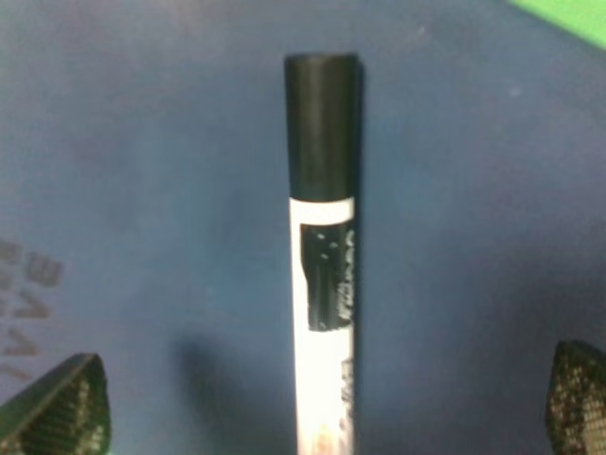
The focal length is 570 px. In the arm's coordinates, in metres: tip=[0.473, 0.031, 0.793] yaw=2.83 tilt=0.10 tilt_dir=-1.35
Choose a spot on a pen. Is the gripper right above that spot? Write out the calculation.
Pen: pixel (322, 246)
Spot straight below the gripper: (324, 331)
Gap right in the picture ≈ 0.000 m
Gap up in the picture ≈ 0.022 m
Picture right, in the arm's axes = (cos(yaw), sin(yaw)) = (cos(2.83), sin(2.83)) = (-0.952, 0.307)
Picture up, in the arm's axes = (-sin(yaw), cos(yaw)) = (-0.307, -0.952)
Move = gap right × picture right + gap up × picture up = 0.000 × (-0.952, 0.307) + 0.022 × (-0.307, -0.952) = (-0.007, -0.021) m
Goal = tip + move = (0.473, 0.031) + (-0.007, -0.021) = (0.466, 0.010) m
Distance to move = √((-0.007)² + (-0.021)²) = 0.022 m
Lined up (within 0.02 m)? 0.022 ≥ 0.02, so no
